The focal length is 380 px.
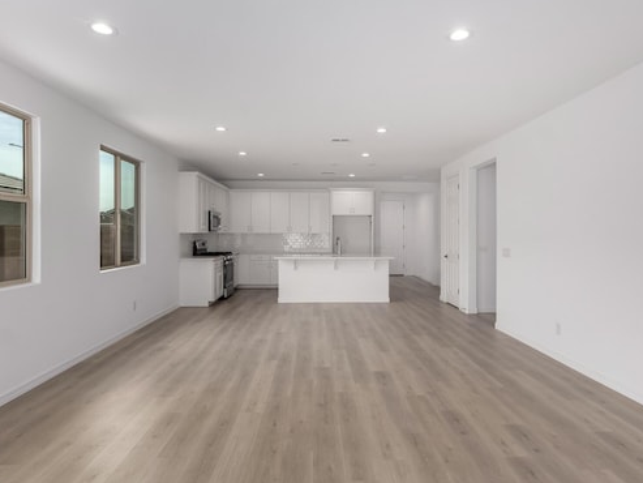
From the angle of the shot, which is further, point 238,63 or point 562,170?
point 562,170

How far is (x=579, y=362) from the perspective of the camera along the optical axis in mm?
3648

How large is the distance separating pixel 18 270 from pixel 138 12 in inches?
96.0

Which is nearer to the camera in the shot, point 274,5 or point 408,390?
point 274,5

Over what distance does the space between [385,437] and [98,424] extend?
1.99 metres

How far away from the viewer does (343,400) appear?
10.1 ft

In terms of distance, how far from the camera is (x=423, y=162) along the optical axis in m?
7.08

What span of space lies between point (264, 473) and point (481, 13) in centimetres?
298

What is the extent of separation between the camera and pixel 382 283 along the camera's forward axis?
732 centimetres

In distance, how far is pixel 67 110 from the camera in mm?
3716

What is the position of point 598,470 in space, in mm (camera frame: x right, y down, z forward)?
(1575, 1301, 2166)

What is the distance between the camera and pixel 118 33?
2502mm

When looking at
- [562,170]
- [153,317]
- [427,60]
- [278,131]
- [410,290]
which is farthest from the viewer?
[410,290]

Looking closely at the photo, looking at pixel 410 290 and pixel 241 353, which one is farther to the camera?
pixel 410 290

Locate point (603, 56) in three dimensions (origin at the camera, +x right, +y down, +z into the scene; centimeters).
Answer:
(212, -139, 278)

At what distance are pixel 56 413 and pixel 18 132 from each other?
7.69 feet

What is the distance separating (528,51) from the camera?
2.70 m

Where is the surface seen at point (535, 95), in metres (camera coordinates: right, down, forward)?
(2.08, -1.41, 3.59)

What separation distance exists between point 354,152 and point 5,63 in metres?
4.39

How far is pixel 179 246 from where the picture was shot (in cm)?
691

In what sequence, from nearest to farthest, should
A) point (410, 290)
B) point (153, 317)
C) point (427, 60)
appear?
1. point (427, 60)
2. point (153, 317)
3. point (410, 290)

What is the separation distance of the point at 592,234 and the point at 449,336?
213 centimetres

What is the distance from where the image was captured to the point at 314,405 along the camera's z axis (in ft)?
9.74
